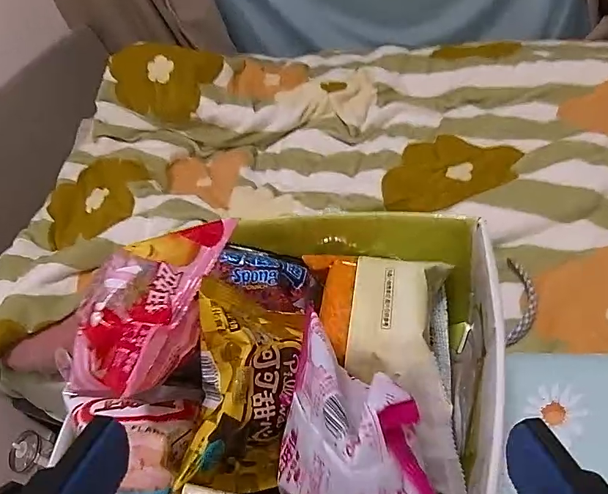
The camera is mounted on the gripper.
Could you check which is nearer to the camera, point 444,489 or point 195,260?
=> point 444,489
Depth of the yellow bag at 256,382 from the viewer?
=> 212 mm
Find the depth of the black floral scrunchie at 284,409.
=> There isn't a black floral scrunchie in this view.
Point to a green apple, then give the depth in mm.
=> I can't see the green apple here.
